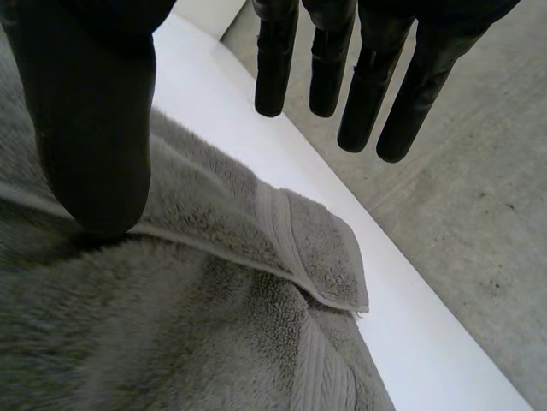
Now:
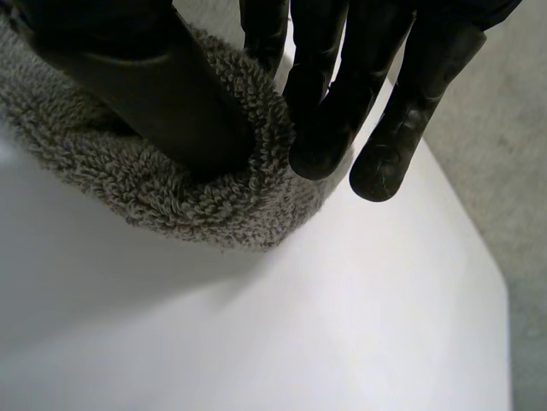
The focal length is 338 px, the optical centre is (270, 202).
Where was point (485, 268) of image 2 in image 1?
out of view
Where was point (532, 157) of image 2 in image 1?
out of view
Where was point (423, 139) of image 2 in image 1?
[522, 396]
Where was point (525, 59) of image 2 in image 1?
out of view
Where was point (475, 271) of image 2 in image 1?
out of view
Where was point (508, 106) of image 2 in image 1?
out of view
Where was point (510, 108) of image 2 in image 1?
out of view
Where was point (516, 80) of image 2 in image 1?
out of view
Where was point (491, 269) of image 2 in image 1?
out of view
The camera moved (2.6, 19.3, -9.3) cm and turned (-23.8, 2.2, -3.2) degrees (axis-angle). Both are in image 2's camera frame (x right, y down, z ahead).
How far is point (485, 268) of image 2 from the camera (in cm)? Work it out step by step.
Match in image 1: out of view, so can't triangulate
Depth ≈ 58.3 cm
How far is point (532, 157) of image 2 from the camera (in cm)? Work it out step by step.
Match in image 1: out of view, so can't triangulate
Depth ≈ 55.4 cm
